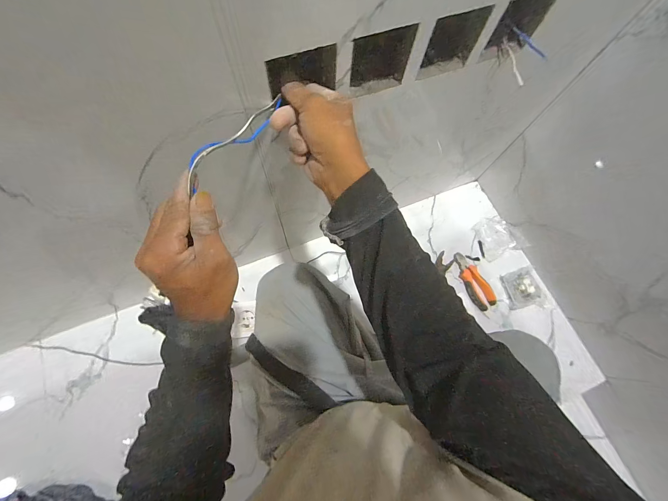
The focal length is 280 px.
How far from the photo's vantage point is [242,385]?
2.078 feet

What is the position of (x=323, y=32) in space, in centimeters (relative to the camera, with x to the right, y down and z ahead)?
(-1.0, -19.9, 25.7)

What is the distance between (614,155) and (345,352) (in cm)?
65.6

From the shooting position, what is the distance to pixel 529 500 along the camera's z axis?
0.19 meters

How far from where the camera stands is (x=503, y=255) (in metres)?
0.76

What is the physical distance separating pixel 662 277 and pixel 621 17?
0.45 meters

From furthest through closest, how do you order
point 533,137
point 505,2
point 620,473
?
point 620,473 > point 533,137 > point 505,2

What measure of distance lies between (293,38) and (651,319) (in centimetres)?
80.1

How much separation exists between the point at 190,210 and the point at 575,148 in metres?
0.76

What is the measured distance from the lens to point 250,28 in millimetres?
230

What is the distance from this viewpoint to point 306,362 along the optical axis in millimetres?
515

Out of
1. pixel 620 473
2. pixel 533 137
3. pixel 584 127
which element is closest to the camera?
pixel 584 127

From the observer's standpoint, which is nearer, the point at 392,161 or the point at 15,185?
the point at 15,185

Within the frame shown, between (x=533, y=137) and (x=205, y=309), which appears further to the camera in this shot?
(x=533, y=137)

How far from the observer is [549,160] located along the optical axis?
647 millimetres

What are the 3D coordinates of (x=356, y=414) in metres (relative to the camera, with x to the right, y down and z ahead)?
(0.031, 0.226, 0.387)

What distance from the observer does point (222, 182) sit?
1.244ft

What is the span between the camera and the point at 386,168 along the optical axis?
847 mm

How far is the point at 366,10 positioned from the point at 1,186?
0.38 metres

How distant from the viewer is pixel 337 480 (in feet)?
0.82

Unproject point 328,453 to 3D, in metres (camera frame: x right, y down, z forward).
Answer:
(-0.006, 0.215, 0.297)

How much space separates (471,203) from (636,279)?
0.38m

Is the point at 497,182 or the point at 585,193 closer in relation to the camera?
the point at 585,193
